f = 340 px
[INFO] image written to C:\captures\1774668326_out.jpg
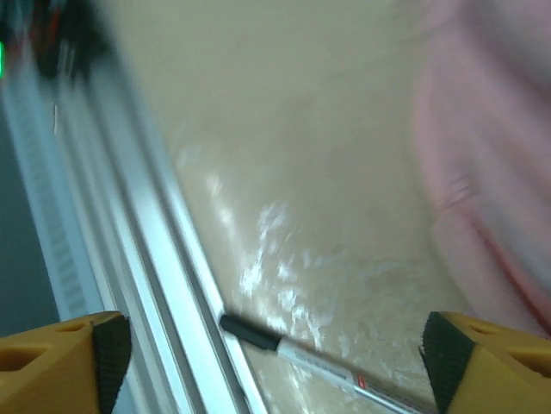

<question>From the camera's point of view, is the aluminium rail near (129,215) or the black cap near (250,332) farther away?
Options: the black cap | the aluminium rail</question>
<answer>the aluminium rail</answer>
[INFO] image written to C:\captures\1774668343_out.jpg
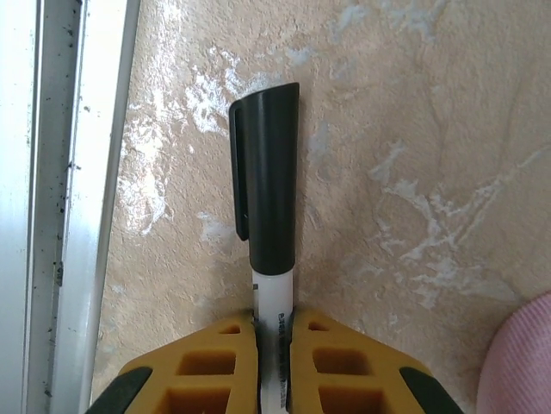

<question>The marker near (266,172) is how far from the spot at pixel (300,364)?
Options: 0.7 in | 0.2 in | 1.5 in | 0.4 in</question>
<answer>1.5 in</answer>
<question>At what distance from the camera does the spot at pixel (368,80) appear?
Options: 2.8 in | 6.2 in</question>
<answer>2.8 in</answer>
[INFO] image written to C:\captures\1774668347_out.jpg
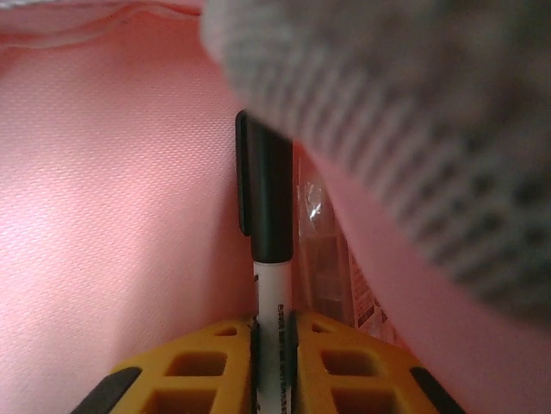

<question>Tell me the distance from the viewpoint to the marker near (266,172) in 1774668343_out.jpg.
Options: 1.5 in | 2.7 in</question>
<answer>2.7 in</answer>
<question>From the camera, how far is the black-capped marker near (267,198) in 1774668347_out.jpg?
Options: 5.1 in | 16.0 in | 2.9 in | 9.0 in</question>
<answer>2.9 in</answer>
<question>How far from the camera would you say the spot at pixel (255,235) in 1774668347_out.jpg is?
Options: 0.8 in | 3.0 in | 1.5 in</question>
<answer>3.0 in</answer>
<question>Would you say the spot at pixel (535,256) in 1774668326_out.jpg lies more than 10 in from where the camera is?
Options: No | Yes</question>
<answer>No</answer>
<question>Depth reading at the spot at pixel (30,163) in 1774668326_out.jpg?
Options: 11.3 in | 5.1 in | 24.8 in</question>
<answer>11.3 in</answer>
